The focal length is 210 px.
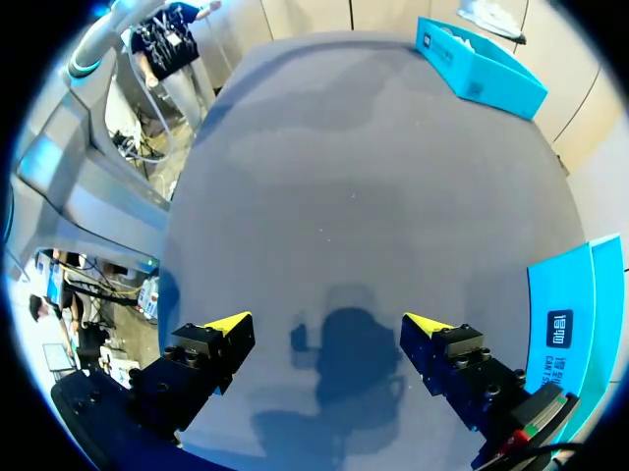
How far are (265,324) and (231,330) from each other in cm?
17.9

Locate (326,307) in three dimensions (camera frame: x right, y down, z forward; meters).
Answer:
(-0.001, 0.082, 0.246)

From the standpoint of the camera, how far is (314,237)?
27.3cm

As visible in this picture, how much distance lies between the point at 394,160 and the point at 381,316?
231mm

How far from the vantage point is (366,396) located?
0.206 m

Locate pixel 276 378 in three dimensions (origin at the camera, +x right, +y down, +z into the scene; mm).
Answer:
(-68, 182, 225)

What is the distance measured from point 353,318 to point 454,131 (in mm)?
379

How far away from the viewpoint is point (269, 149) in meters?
0.330

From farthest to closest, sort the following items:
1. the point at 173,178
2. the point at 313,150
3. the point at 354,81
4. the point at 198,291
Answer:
the point at 173,178 → the point at 354,81 → the point at 313,150 → the point at 198,291

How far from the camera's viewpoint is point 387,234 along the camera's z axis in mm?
264

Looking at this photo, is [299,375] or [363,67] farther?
[363,67]

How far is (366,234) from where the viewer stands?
26.7 centimetres

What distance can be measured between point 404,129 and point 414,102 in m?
0.103

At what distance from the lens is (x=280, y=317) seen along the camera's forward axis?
0.815 feet

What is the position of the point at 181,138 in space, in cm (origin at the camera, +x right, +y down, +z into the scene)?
(-152.8, -107.1, 155.5)

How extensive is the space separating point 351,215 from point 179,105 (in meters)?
1.611

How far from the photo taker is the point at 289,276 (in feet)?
0.862

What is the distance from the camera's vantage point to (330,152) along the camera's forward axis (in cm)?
31.2

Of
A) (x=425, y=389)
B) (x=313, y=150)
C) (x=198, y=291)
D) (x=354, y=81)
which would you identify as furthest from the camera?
(x=354, y=81)

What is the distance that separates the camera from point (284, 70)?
1.407ft

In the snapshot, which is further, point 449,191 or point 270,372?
point 449,191

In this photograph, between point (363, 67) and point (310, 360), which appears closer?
point (310, 360)

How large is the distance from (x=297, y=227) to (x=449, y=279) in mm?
219
